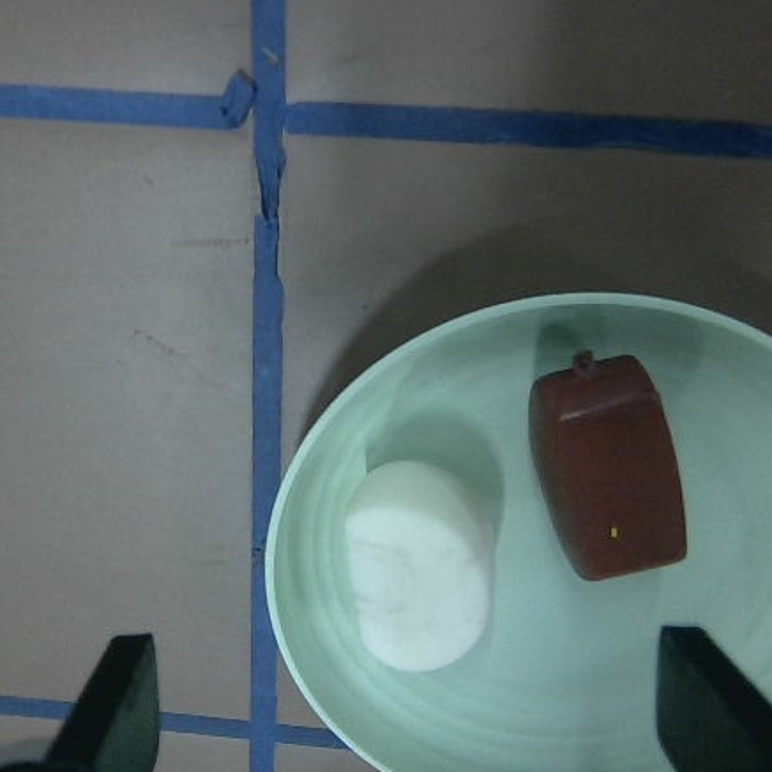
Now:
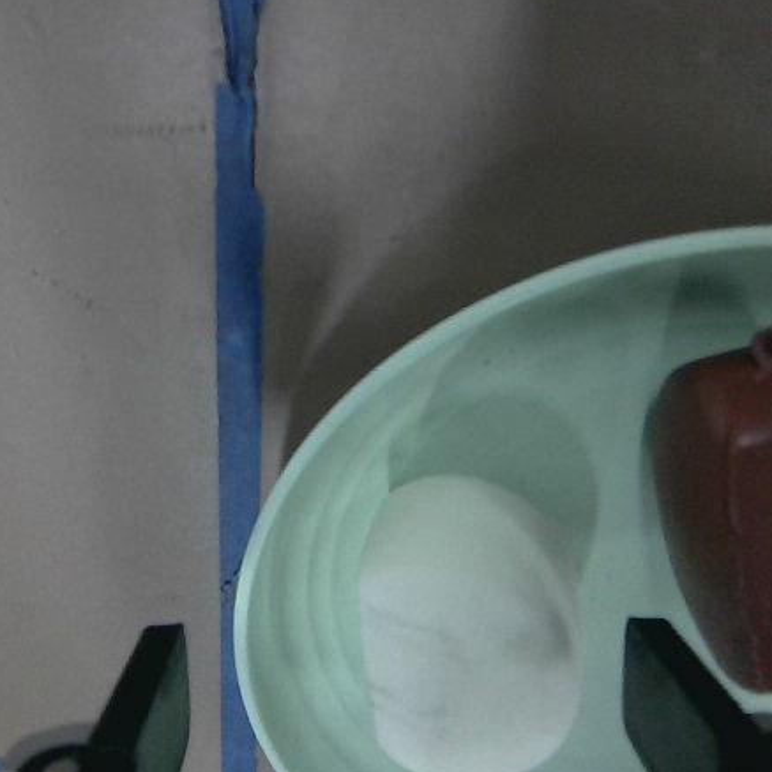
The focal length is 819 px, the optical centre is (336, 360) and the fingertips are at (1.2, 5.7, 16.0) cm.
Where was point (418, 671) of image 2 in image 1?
[385, 580]
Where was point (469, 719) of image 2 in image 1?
[419, 613]
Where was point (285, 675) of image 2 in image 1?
[299, 608]
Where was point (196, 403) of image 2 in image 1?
[239, 418]
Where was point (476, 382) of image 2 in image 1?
[419, 397]
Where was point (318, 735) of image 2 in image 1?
[324, 661]
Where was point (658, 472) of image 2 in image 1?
[531, 449]
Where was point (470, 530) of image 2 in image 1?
[417, 488]
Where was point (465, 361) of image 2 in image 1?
[411, 382]
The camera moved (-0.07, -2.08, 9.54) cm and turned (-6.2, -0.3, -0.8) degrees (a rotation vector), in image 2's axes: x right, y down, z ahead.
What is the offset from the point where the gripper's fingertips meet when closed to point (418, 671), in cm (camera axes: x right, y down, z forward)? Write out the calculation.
In image 1: (385, 580)
Lens distortion: small
Corrected for the turn = (385, 580) rotated by (6.2, 0.3, 0.8) degrees = (386, 488)
Shift in y = 488 - 671 = -183 px
Pixels from centre = 488 - 360 = 128 px
Depth = (focal length * move down - pixels from centre * move ahead) / shift = (819 * (-2.08) - 128 * 9.54) / (-183) = (-1703.52 - 1221.12) / (-183) = -2924.64 / (-183) = 16.0 cm
Right of the camera = (x - centre x) * depth / focal length = (418 - 336) * 16.0 / 819 = 1.6 cm
Down from the camera = (y - centre y) * depth / focal length = (671 - 360) * 16.0 / 819 = 6.1 cm
Offset = (right, down, depth) - fingertips = (1.6, 6.1, 16.0) - (1.2, 5.7, 16.0) = (0.4, 0.4, 0.0) cm
Between the fingers? yes
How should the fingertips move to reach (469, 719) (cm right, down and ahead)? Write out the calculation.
In image 1: (419, 613)
Lens distortion: small
Corrected for the turn = (419, 613) rotated by (6.2, 0.3, 0.8) degrees = (418, 520)
Shift in y = 520 - 719 = -199 px
Pixels from centre = 520 - 360 = 160 px
Depth = (focal length * move down - pixels from centre * move ahead) / shift = (819 * (-2.08) - 160 * 9.54) / (-199) = (-1703.52 - 1526.4) / (-199) = -3229.92 / (-199) = 16.2 cm
Right of the camera = (x - centre x) * depth / focal length = (469 - 336) * 16.2 / 819 = 2.6 cm
Down from the camera = (y - centre y) * depth / focal length = (719 - 360) * 16.2 / 819 = 7.1 cm
Offset = (right, down, depth) - fingertips = (2.6, 7.1, 16.2) - (1.2, 5.7, 16.0) = (1.4, 1.4, 0.2) cm
Between the fingers? maybe
